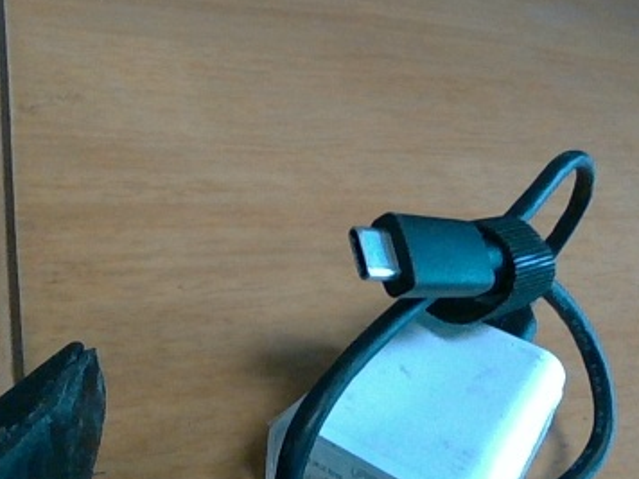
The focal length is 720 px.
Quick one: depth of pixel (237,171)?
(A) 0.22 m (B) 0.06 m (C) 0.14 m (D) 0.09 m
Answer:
A
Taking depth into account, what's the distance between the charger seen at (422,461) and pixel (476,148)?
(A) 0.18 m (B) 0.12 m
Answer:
A
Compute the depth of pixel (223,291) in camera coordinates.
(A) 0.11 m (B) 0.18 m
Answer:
B
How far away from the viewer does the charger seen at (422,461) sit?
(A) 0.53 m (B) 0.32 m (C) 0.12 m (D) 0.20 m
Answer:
C
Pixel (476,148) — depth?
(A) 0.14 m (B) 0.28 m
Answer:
B
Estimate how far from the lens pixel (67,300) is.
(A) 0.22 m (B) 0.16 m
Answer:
B
